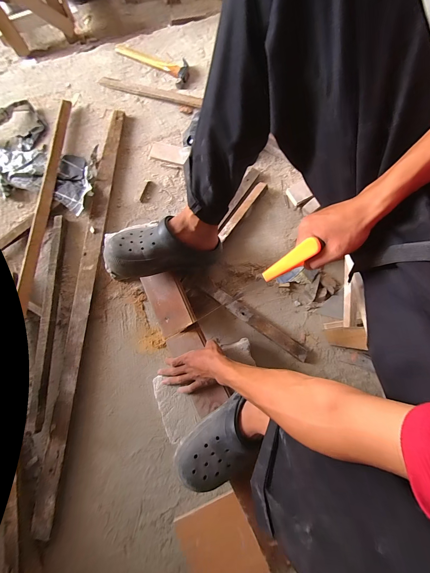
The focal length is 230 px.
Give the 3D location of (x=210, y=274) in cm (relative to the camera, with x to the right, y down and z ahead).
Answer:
(-1.2, -3.5, 66.8)

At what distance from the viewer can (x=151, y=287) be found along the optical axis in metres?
0.58

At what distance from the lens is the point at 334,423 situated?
0.24 m

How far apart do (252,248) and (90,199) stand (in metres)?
0.50

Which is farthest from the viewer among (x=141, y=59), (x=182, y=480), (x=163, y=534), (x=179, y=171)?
(x=141, y=59)

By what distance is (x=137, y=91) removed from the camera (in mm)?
781

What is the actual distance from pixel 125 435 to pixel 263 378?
1.477 ft

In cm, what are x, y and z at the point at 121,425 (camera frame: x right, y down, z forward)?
(-23.9, 35.3, 59.6)

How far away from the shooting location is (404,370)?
0.898ft

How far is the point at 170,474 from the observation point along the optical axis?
576 millimetres

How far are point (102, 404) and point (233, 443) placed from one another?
0.37 m

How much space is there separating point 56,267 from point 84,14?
1.02 meters

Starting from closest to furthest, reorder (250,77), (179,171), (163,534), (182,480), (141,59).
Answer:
(250,77) < (182,480) < (163,534) < (179,171) < (141,59)

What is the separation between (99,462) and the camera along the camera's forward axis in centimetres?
57.6

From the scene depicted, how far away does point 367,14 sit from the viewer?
25.5 cm

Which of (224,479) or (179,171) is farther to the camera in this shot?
(179,171)

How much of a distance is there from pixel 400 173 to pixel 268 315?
0.43 m

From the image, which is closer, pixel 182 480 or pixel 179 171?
pixel 182 480

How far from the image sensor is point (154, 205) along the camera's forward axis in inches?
28.01

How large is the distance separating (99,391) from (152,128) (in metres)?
0.81

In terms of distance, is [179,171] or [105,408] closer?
[105,408]

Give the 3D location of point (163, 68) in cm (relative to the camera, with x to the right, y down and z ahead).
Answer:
(-17.5, -73.7, 79.2)

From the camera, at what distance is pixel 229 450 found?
0.43 m
